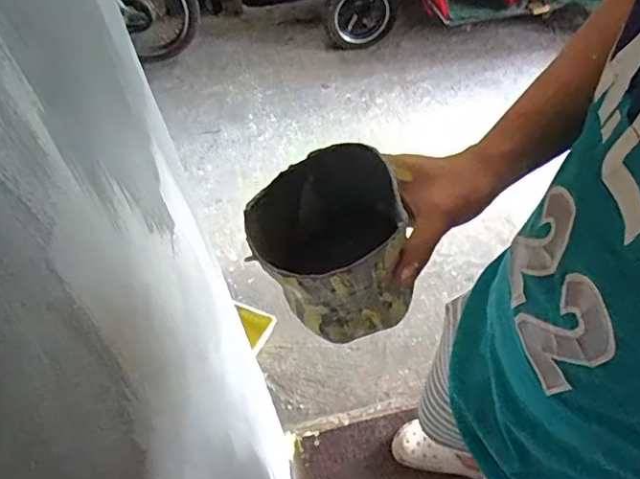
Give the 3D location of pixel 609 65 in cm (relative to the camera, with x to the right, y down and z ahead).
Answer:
(16.0, -9.6, 29.3)

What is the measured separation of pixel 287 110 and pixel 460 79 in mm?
794

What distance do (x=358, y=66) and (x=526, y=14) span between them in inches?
31.04

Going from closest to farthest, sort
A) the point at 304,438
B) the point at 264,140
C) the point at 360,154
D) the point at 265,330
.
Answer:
the point at 360,154 → the point at 304,438 → the point at 265,330 → the point at 264,140

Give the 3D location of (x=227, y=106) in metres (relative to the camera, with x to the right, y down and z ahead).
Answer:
(-0.420, -0.604, 2.460)

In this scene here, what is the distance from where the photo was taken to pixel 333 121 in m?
2.358

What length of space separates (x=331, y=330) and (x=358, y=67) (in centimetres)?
242.3

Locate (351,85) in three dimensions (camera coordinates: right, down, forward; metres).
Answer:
(0.144, -0.709, 2.479)

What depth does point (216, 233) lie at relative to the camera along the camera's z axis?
1.959m

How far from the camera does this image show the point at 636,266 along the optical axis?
26.6cm

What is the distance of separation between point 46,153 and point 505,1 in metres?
2.477

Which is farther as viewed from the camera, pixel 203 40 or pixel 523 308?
pixel 203 40

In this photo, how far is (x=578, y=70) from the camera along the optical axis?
1.301ft

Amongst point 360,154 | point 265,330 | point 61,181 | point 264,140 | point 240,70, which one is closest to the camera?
point 61,181

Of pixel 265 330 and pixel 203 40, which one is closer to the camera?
pixel 265 330

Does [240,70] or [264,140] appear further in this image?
[240,70]

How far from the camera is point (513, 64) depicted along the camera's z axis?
2.387 meters

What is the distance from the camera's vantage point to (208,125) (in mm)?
2364

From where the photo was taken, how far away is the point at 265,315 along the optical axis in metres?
1.724

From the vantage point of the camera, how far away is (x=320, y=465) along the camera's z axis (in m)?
1.283

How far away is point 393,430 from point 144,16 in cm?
210.9

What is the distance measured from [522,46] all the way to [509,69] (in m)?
0.136

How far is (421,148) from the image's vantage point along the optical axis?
238.8 centimetres
